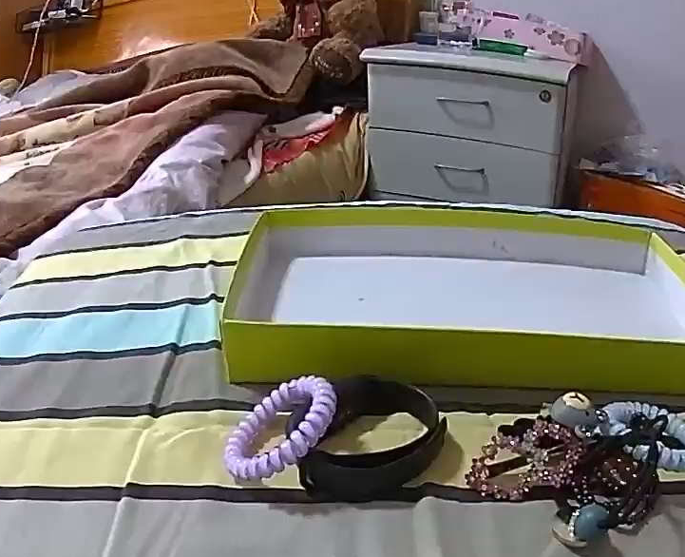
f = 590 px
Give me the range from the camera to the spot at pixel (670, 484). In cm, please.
21.6

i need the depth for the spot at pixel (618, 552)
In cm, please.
18.5

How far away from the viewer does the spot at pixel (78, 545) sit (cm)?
18.8

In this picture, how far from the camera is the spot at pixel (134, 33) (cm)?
184.8

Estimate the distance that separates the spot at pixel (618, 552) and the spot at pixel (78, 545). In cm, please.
20.7

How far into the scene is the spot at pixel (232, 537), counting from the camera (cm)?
19.4

